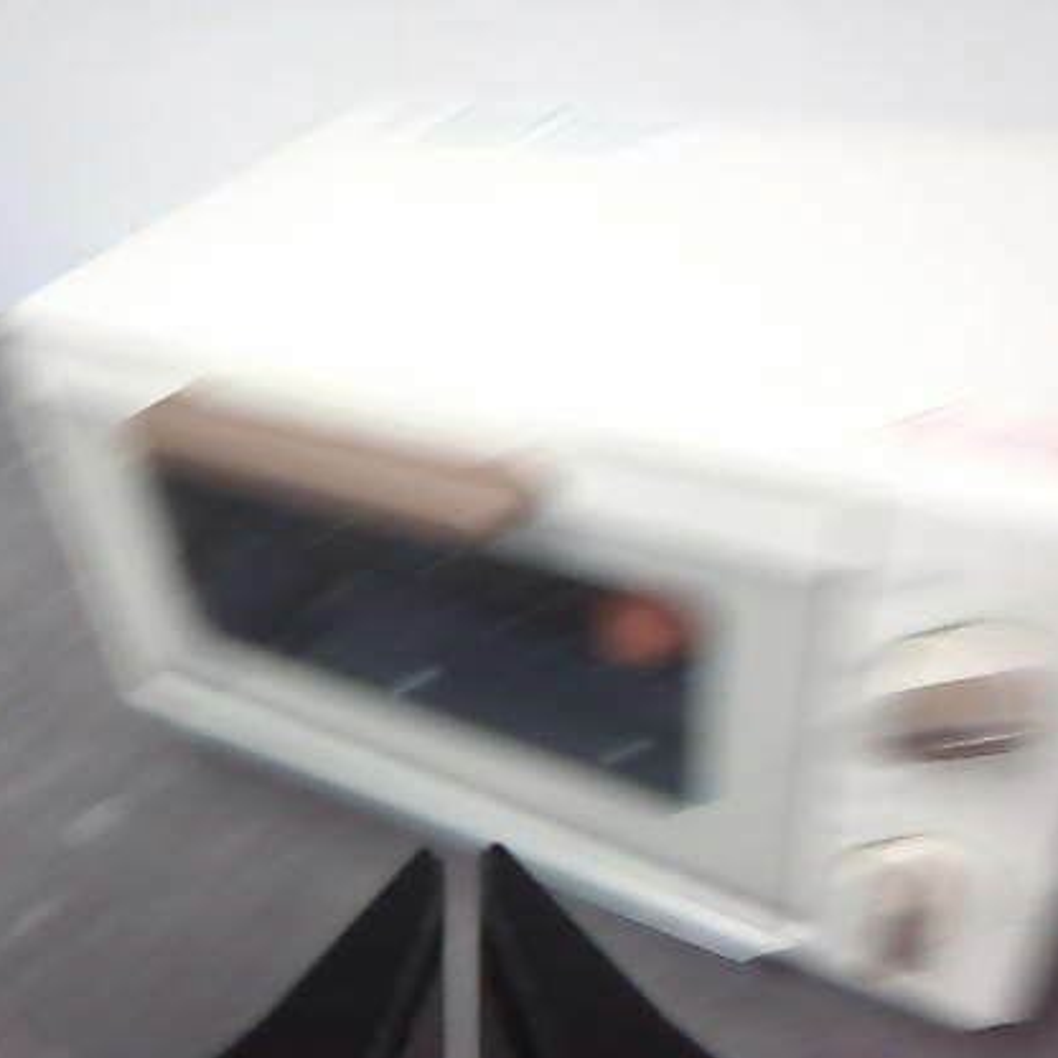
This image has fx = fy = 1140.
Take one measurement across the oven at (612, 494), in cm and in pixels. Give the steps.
Actual size ~ 30.5 cm
Edge pixels: (588, 898), (636, 119)
Size in pixels = sqrt((636 - 588)**2 + (898 - 119)**2) = 780 px
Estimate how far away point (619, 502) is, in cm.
29.4
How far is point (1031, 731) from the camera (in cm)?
26.6
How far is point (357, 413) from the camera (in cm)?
32.5
